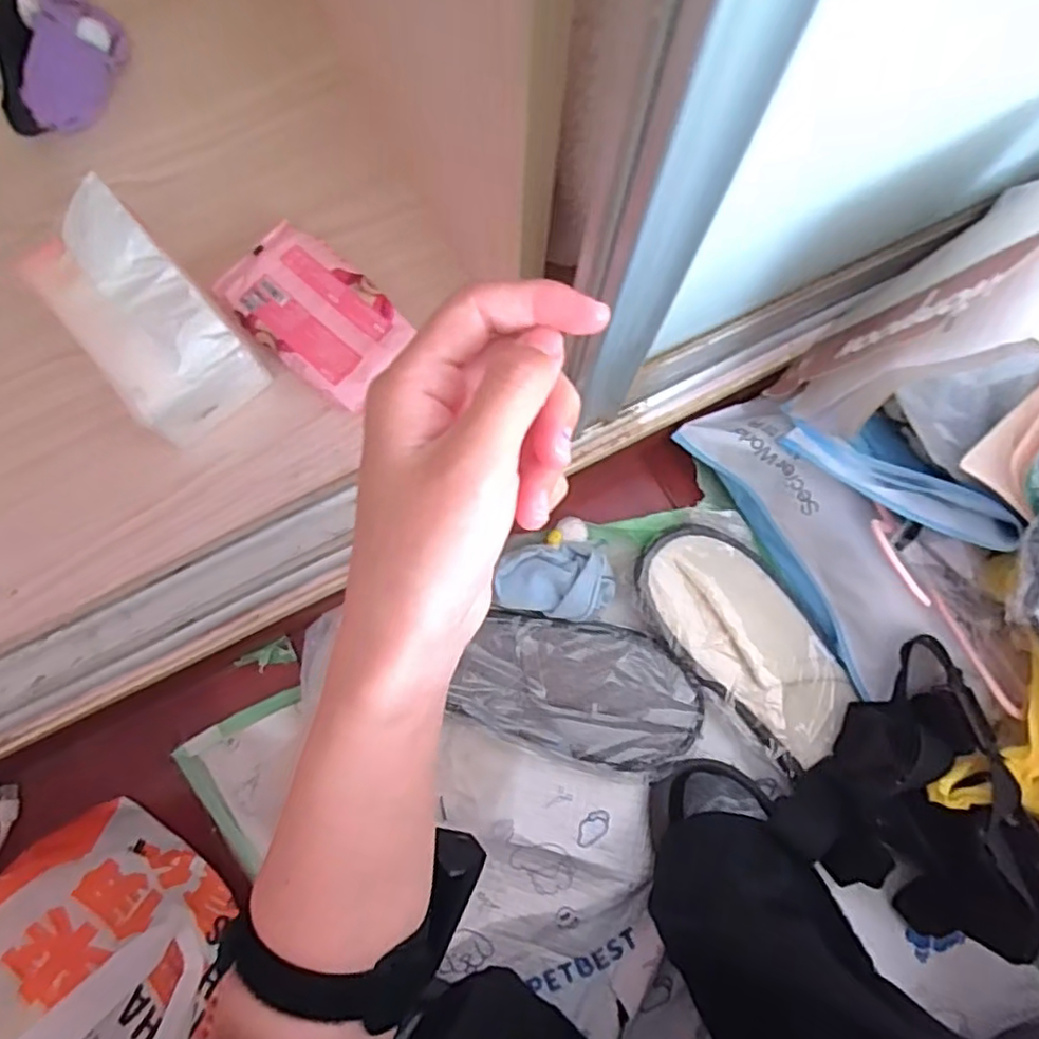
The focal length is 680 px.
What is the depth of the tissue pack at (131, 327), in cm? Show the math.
Edges: (67, 206), (246, 404)
Real size ~ 19.8 cm
Apparent size = sqrt((246 - 67)**2 + (404 - 206)**2) = 267 px
Distance = focal length * real size / apparent size = 680 * 19.8 / 267 = 50.4 cm
